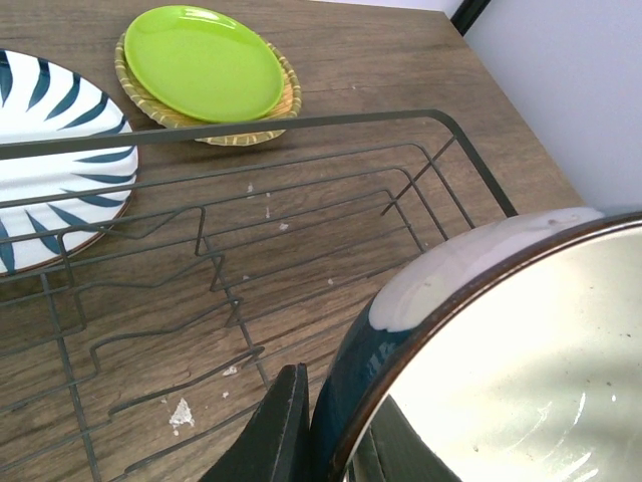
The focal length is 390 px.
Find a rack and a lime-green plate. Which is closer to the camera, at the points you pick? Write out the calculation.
Rack: pixel (162, 290), depth ≈ 29.5 cm
Lime-green plate: pixel (199, 60), depth ≈ 39.2 cm
Comparison: 29.5 < 39.2
Answer: rack
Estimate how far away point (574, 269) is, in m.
0.10
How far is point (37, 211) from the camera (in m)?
0.28
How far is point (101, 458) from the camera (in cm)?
23.6
